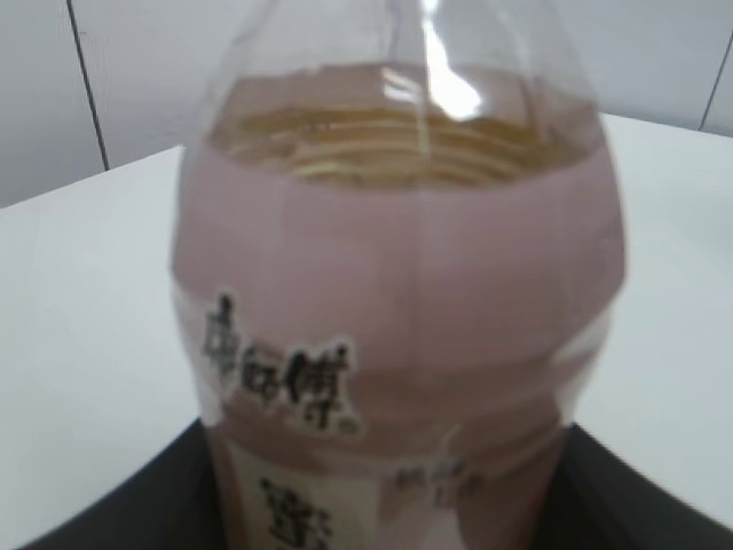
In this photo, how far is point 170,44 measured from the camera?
54.5 cm

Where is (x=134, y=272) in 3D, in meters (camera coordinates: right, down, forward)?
(-0.139, 0.010, 0.339)

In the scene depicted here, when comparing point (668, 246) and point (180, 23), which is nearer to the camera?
point (668, 246)

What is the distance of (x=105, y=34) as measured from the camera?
495 millimetres

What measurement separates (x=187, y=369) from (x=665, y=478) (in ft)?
0.684

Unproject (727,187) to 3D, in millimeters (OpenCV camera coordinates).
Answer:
(285, -54, 448)

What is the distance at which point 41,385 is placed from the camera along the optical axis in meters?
0.258

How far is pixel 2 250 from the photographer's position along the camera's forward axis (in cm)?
36.1

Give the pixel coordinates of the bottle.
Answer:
(400, 311)

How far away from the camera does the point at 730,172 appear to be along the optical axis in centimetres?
47.2

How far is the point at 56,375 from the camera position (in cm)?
26.4

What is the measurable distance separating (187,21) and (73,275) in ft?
1.053

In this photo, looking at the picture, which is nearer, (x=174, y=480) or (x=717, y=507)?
(x=174, y=480)

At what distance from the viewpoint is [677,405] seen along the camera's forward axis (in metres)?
0.252

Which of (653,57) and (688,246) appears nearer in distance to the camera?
(688,246)

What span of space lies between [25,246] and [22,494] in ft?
0.661

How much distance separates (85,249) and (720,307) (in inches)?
14.95

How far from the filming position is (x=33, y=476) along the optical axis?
0.217 m
